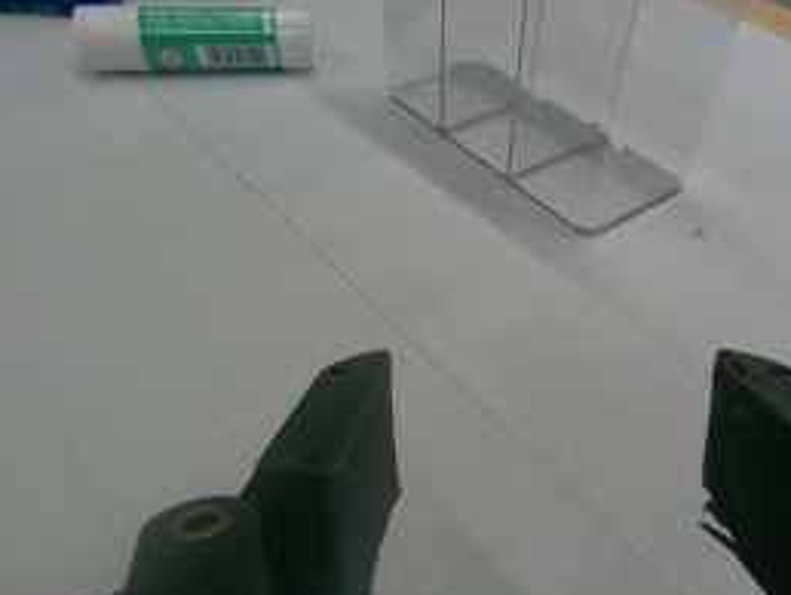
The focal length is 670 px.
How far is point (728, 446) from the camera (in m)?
0.09
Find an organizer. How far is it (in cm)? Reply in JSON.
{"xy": [562, 81], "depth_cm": 20.9}
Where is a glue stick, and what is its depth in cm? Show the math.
Location: (133, 38)
Edge pixels: (78, 39), (311, 39)
Apparent size = 311 - 78 = 233 px
Real size ≈ 9.5 cm
Depth = focal length · real size / apparent size = 670 · 9.5 / 233 = 27.3 cm
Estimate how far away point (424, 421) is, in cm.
18.3
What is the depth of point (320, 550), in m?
0.07
